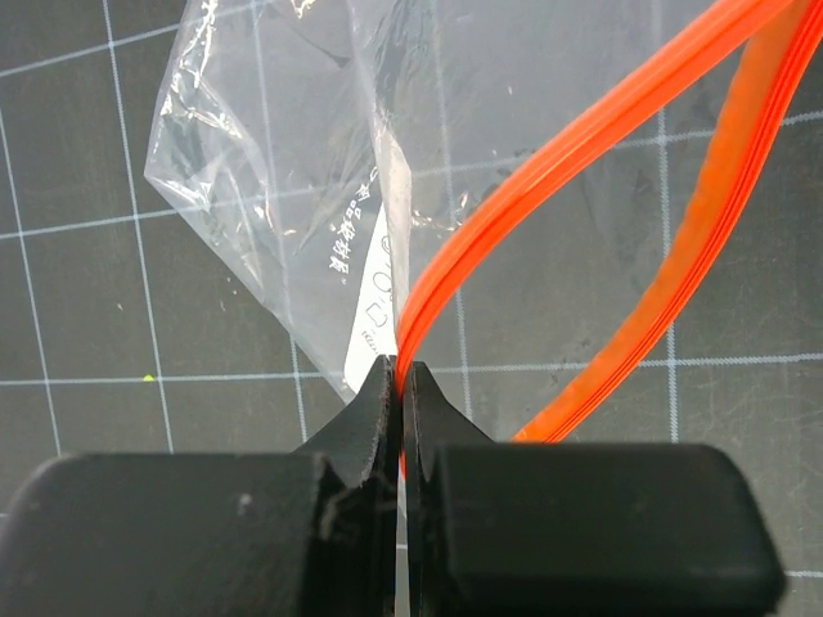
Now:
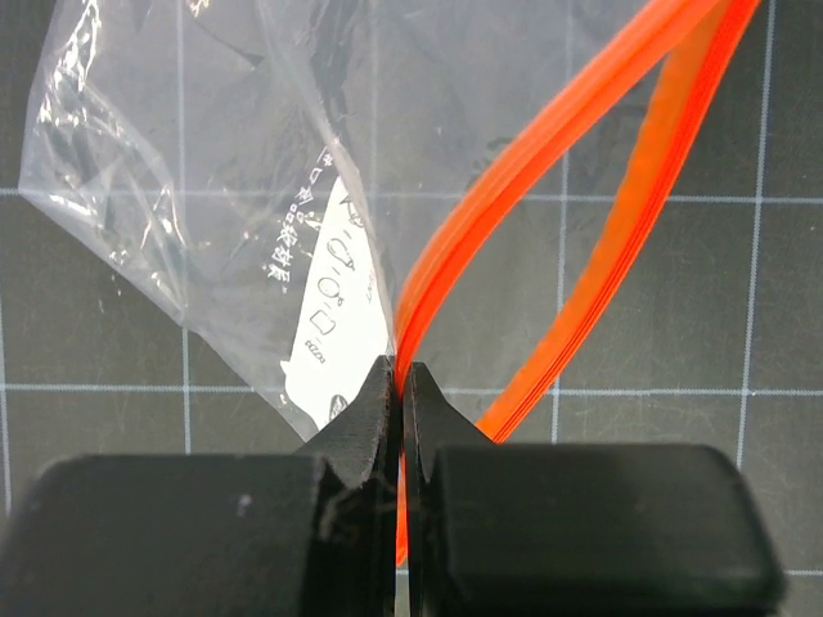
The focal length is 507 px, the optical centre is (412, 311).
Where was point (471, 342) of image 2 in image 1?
[566, 313]
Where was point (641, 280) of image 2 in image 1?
[773, 224]
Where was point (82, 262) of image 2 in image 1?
[205, 268]
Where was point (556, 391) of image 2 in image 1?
[671, 361]
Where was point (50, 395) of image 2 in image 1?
[194, 385]
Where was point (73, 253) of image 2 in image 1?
[197, 261]
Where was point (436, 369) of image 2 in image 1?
[530, 344]
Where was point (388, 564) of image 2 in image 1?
on the gripper
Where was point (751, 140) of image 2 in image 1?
out of view
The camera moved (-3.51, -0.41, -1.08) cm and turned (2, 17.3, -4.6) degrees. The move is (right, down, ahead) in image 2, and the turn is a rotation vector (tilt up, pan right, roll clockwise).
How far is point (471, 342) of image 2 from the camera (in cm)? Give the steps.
Same point in image 1: (566, 313)
Lens distortion: small
With the camera's turn undone = (566, 313) rotated by (-2, -17.3, 4.6) degrees = (407, 336)
Disparity in x = 407 - 471 = -64 px
Pixels from centre = 407 - 412 = -5 px
Depth = (focal length * move right - pixels from centre * move ahead) / disparity = (507 * (-3.51) - (-5) * (-1.08)) / (-64) = (-1779.57 - 5.4) / (-64) = -1784.97 / (-64) = 27.9 cm
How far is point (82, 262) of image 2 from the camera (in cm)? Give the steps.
Same point in image 1: (205, 268)
Lens distortion: small
With the camera's turn undone = (205, 268) rotated by (-2, -17.3, 4.6) degrees = (0, 253)
Disparity in x = 0 - 82 = -82 px
Pixels from centre = 0 - 412 = -412 px
Depth = (focal length * move right - pixels from centre * move ahead) / disparity = (507 * (-3.51) - (-412) * (-1.08)) / (-82) = (-1779.57 - 444.96) / (-82) = -2224.53 / (-82) = 27.1 cm
